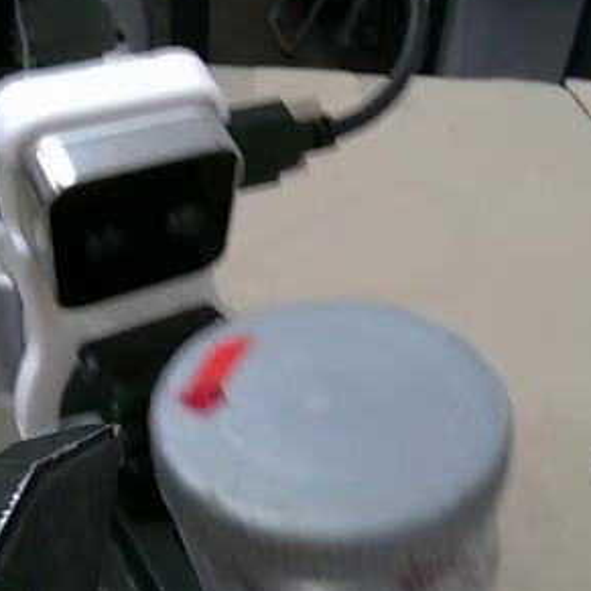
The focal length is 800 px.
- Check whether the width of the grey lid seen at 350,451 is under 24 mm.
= No
